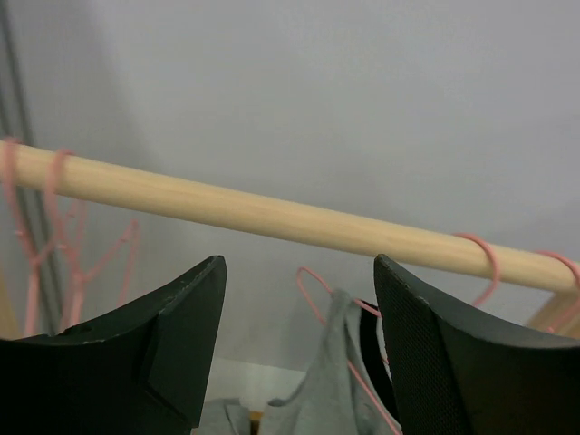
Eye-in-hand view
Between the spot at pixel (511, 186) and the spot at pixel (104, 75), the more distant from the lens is the spot at pixel (511, 186).
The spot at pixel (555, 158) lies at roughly 19.2 inches from the camera.
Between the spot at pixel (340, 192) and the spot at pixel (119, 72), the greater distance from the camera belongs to the spot at pixel (340, 192).
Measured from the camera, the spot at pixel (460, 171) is 19.8 inches away.
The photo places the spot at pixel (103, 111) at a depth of 18.3 inches.
